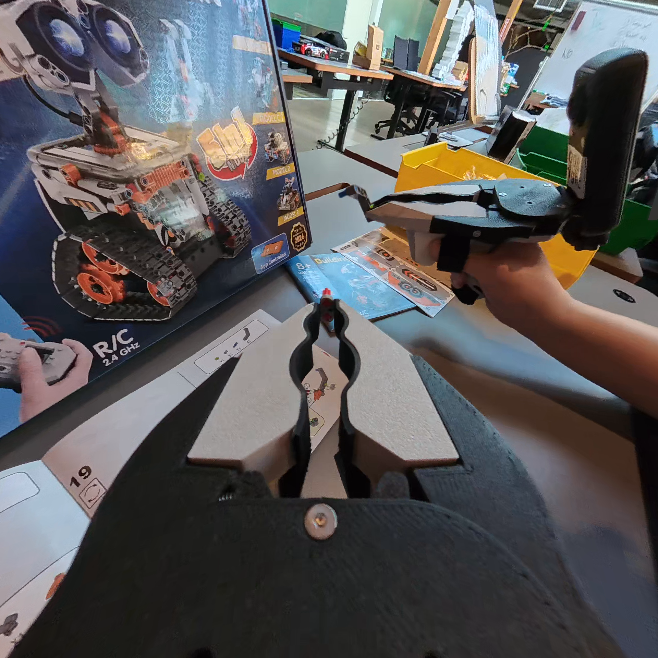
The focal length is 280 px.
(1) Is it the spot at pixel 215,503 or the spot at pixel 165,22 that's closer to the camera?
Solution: the spot at pixel 215,503
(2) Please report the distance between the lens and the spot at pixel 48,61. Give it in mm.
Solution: 137mm
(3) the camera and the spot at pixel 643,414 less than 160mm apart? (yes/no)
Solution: no
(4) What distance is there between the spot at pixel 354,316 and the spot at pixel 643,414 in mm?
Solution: 364mm
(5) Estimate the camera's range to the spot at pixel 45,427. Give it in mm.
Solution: 177mm
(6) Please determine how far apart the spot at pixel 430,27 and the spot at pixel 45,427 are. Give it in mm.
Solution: 7218mm
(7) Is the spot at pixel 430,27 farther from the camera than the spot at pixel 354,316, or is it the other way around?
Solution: the spot at pixel 430,27
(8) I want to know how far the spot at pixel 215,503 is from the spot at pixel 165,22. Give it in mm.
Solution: 268mm
